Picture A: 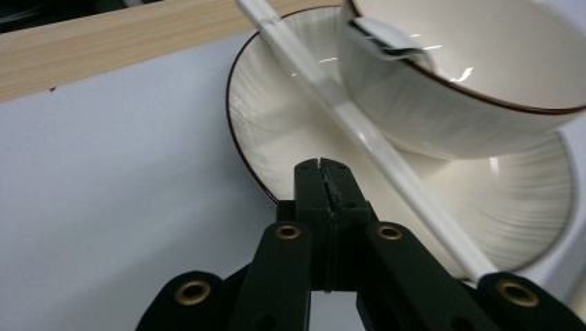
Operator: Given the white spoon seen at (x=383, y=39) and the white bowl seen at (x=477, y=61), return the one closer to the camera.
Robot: the white spoon
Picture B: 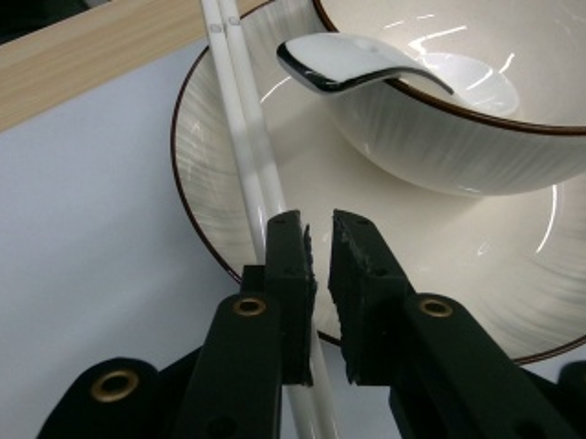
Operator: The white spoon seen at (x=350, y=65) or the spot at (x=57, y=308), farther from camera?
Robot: the spot at (x=57, y=308)
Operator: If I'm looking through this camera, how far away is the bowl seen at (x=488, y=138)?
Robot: roughly 9.9 cm
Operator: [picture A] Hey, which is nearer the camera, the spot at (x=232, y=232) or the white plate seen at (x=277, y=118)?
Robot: the spot at (x=232, y=232)
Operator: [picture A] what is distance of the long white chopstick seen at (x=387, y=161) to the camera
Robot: roughly 16.1 cm
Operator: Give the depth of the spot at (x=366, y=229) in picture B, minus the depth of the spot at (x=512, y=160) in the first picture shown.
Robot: -7.9 cm
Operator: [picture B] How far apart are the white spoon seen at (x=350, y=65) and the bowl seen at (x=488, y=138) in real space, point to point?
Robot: roughly 4.2 cm
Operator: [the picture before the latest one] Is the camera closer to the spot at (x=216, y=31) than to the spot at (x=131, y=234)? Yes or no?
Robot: no
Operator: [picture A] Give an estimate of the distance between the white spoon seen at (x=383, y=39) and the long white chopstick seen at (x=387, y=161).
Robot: roughly 9.2 cm
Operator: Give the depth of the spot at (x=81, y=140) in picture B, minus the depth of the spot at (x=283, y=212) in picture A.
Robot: 9.4 cm
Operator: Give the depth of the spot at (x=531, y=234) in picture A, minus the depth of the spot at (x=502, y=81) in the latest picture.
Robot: -3.1 cm
